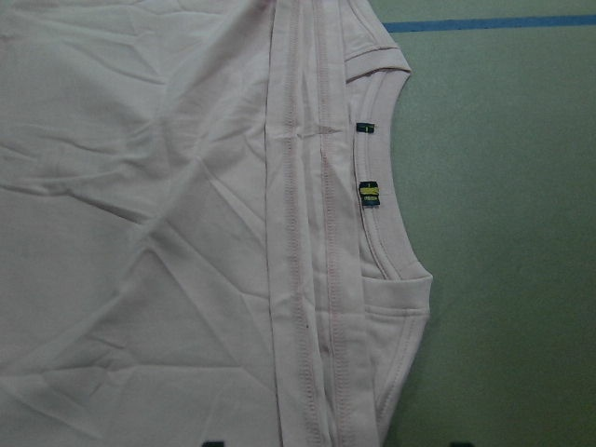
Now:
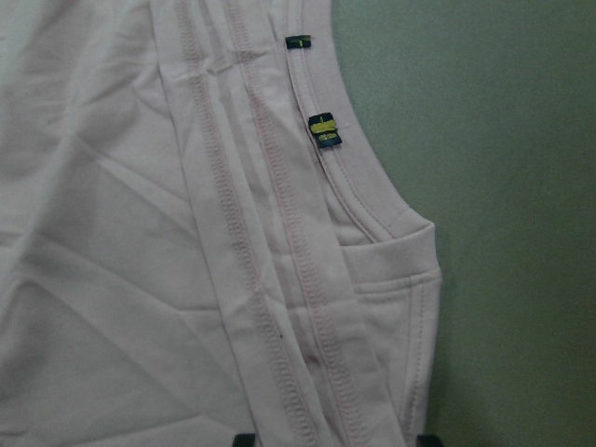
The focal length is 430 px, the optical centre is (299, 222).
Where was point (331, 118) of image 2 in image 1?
[376, 186]
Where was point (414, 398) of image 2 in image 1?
[390, 393]
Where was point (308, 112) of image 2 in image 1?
[361, 178]
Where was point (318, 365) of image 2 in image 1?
[328, 354]
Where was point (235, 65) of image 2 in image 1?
[317, 135]
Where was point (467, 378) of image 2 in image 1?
[431, 389]
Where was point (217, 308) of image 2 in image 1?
[268, 297]
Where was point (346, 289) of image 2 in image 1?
[359, 306]
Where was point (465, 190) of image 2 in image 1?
[461, 258]
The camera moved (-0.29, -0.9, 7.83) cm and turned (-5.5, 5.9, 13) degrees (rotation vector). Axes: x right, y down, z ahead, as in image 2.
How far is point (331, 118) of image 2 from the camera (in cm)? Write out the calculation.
Match in image 1: (376, 186)
Lens distortion: small
Without the rotation = (376, 186) rotated by (5.5, -5.9, -13) degrees = (317, 133)
Parallax in y = 133 - 118 = 15 px
Pixels from centre = 133 - 222 = -89 px
Depth = (focal length * move down - pixels from centre * move ahead) / parallax = (430 * (-0.9) - (-89) * 7.83) / 15 = (-387 - (-696.87)) / 15 = 309.87 / 15 = 20.7 cm
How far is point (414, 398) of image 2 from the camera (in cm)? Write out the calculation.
Match in image 1: (390, 393)
Lens distortion: small
Without the rotation = (390, 393) rotated by (5.5, -5.9, -13) degrees = (372, 326)
Parallax in y = 326 - 398 = -72 px
Pixels from centre = 326 - 222 = 104 px
Depth = (focal length * move down - pixels from centre * move ahead) / parallax = (430 * (-0.9) - 104 * 7.83) / (-72) = (-387 - 814.32) / (-72) = -1201.32 / (-72) = 16.7 cm
